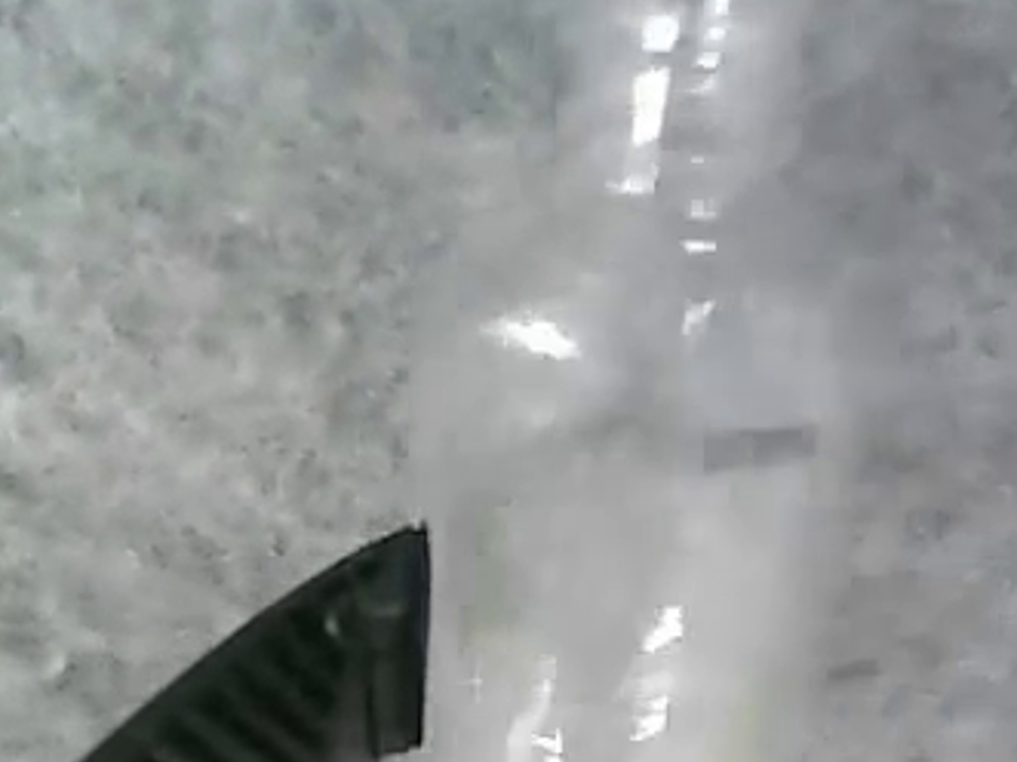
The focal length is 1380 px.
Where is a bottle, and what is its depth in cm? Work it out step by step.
Pixel: (628, 388)
Endpoints: (427, 520), (832, 527)
Apparent span = √((832 - 427)² + (527 - 520)²) = 405 px
Real span ≈ 4.6 cm
Depth = focal length × real span / apparent span = 1380 × 4.6 / 405 = 15.7 cm
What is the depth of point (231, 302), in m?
0.15
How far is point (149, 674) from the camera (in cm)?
17.4
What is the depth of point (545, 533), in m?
0.15
